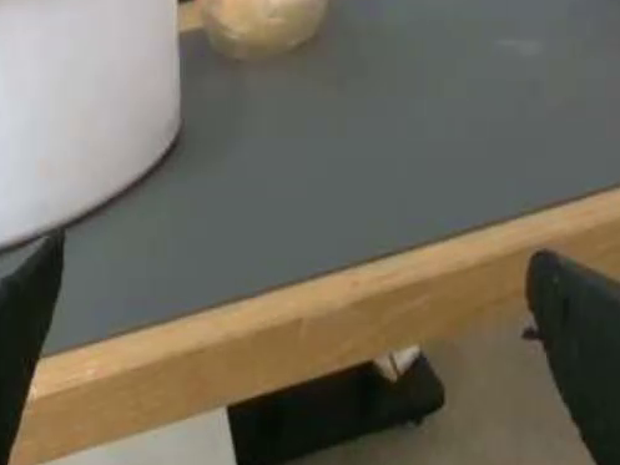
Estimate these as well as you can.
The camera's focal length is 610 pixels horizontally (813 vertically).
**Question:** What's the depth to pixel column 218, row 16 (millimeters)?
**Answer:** 442 millimeters

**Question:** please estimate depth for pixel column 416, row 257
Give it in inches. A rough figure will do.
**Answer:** 10 inches

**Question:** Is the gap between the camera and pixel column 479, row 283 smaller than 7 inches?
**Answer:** no

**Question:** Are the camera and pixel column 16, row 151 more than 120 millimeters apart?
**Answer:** yes

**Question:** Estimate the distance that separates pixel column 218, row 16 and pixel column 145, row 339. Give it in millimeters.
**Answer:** 265 millimeters

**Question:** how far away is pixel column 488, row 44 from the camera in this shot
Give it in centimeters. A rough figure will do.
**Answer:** 41 centimeters

